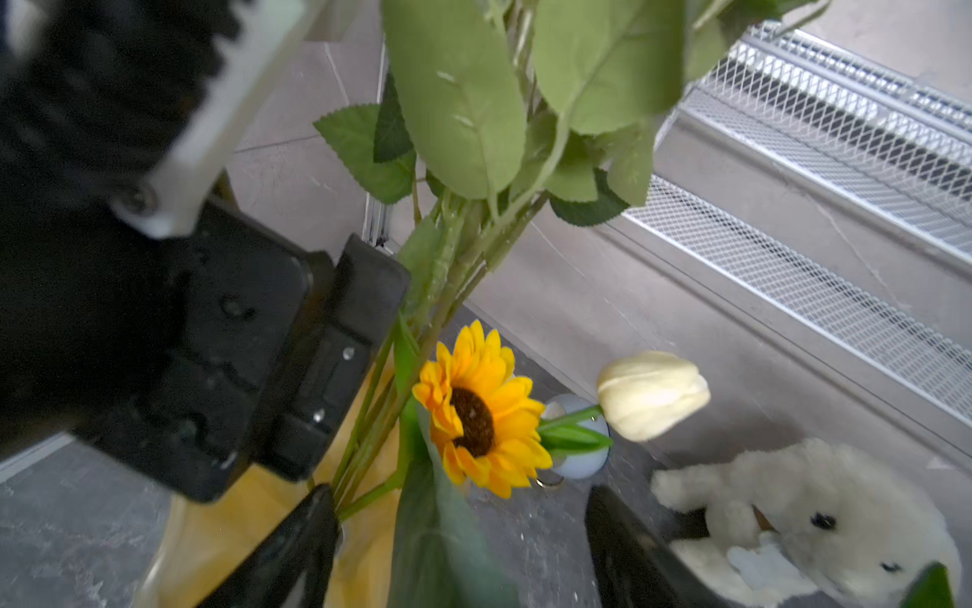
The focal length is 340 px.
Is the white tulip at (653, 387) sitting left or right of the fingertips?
right

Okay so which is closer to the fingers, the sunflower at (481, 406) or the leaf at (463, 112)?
the sunflower

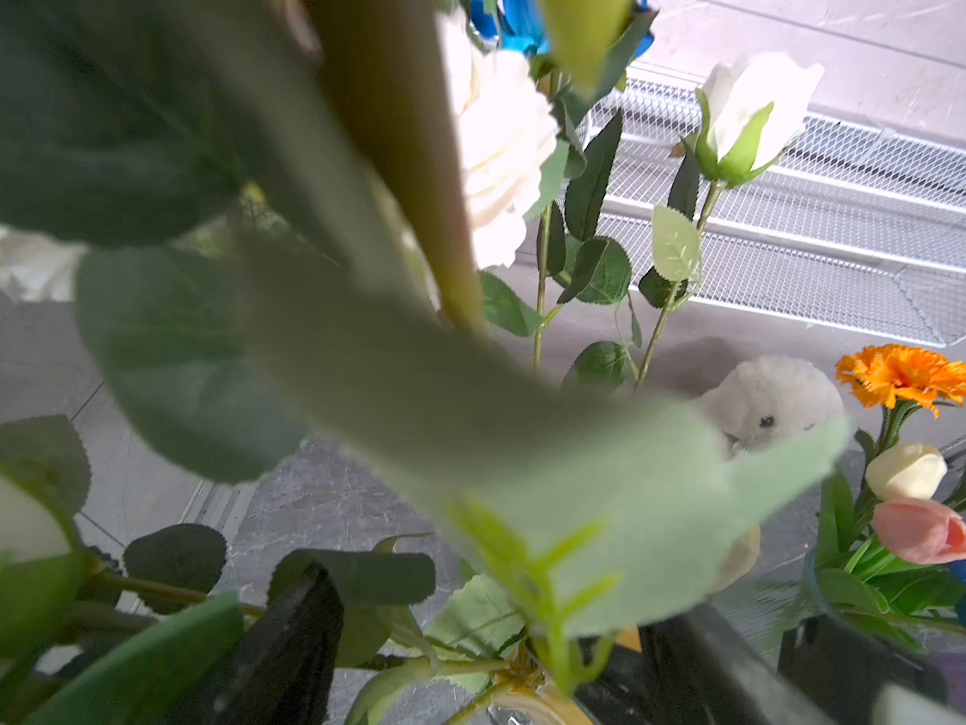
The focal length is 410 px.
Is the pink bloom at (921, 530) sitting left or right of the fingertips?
right

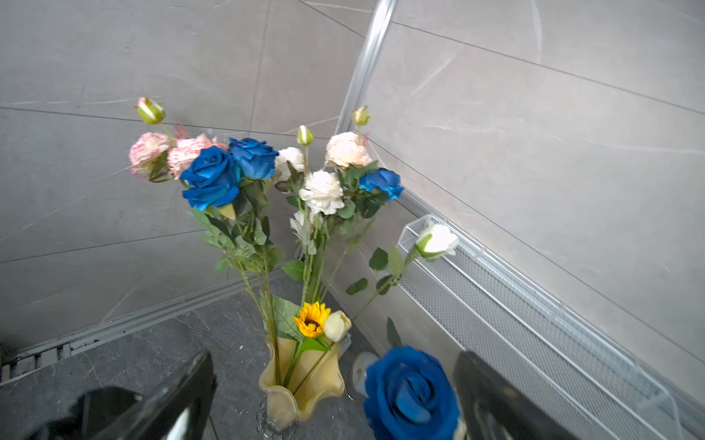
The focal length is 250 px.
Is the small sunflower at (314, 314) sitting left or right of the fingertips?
left

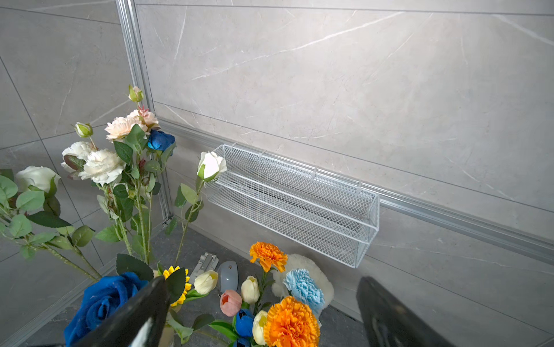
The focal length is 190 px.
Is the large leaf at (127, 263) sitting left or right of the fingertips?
left

